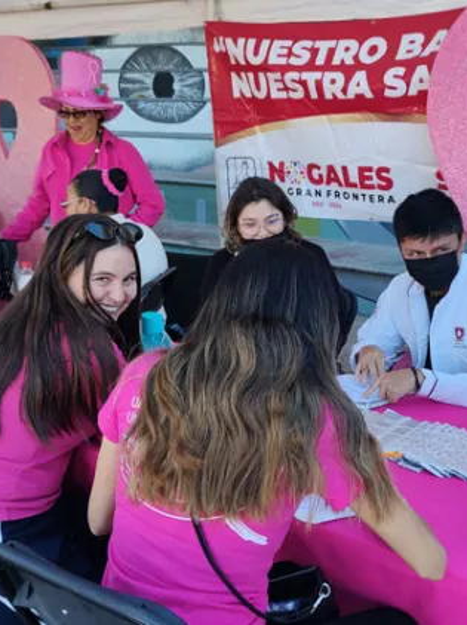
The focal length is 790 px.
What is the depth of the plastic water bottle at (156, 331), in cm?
251.2
